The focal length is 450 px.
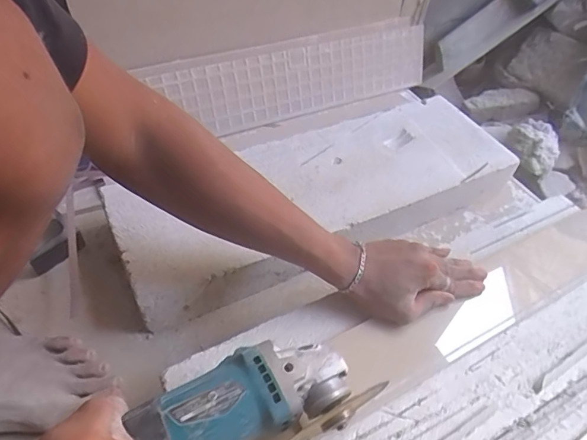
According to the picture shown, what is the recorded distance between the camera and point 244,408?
1.071 ft

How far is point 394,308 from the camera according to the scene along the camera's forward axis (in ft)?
1.498

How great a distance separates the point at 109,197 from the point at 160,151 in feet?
0.783

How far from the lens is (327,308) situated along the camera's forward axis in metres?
0.489

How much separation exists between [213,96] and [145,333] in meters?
0.398

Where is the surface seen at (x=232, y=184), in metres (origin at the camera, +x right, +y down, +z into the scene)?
(-0.053, -0.032, 0.392)

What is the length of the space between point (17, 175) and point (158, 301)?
322 mm

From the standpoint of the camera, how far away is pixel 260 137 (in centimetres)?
78.8

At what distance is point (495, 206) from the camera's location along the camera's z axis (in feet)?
2.333

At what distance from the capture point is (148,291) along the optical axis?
1.597 feet

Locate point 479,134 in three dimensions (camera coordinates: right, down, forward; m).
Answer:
(0.297, -0.137, 0.712)

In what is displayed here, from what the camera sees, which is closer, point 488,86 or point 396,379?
point 396,379

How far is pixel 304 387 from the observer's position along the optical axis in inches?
13.56

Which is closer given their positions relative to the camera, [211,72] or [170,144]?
[170,144]

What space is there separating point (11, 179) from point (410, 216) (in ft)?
1.710

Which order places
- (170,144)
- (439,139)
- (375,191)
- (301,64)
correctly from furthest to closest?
1. (301,64)
2. (439,139)
3. (375,191)
4. (170,144)

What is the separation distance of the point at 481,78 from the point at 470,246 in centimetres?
57.7

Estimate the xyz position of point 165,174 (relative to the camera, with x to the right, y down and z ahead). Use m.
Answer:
(-0.106, -0.038, 0.371)

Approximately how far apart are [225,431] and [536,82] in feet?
2.996

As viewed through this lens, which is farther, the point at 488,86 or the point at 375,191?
the point at 488,86

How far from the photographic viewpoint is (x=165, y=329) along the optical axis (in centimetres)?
52.8

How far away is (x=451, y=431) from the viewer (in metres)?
0.410

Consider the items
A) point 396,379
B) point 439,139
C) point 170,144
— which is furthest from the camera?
point 439,139
